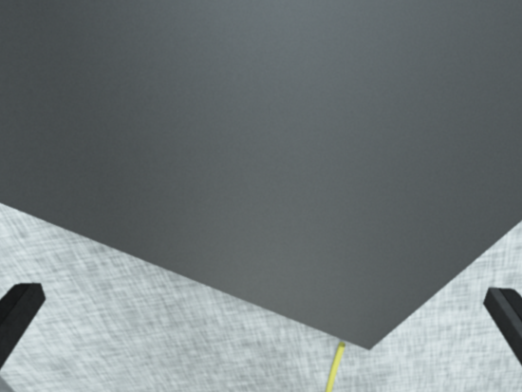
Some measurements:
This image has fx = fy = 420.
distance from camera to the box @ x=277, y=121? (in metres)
0.185 metres
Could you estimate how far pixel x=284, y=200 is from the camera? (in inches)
8.2 inches
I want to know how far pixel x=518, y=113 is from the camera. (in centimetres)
18.2 centimetres
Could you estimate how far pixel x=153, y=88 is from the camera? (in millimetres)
177 millimetres
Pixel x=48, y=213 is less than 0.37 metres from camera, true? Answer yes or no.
yes
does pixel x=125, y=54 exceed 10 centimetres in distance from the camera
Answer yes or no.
yes
